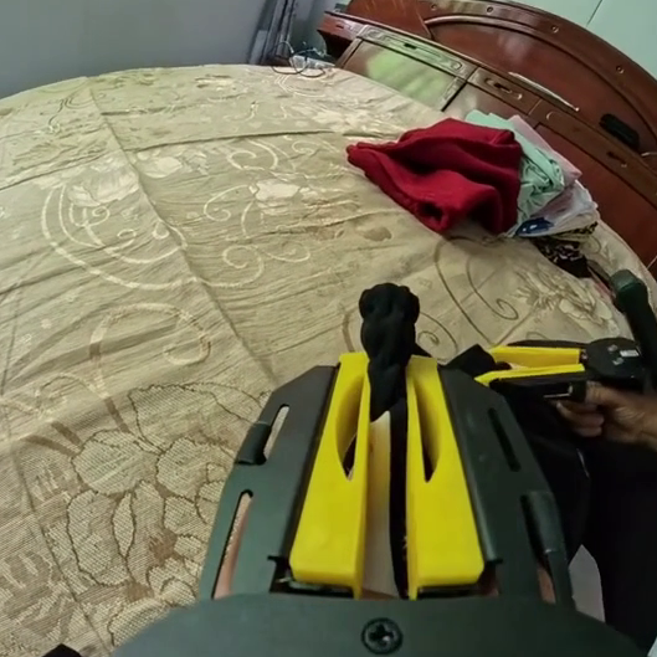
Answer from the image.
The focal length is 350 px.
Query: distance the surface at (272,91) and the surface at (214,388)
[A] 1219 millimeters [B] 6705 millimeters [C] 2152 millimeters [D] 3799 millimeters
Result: [A] 1219 millimeters
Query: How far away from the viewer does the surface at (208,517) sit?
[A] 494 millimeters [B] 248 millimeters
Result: [B] 248 millimeters
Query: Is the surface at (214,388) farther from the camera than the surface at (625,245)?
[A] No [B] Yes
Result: [A] No
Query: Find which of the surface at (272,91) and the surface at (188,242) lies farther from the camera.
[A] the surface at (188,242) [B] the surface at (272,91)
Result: [B] the surface at (272,91)
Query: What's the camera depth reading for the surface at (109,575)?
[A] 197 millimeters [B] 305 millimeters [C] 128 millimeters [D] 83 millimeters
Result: [A] 197 millimeters
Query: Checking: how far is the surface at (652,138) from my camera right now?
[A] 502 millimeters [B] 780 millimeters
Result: [B] 780 millimeters
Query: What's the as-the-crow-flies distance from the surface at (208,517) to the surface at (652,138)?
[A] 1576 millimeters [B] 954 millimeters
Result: [A] 1576 millimeters
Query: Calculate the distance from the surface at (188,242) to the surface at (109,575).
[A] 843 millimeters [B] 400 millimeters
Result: [B] 400 millimeters
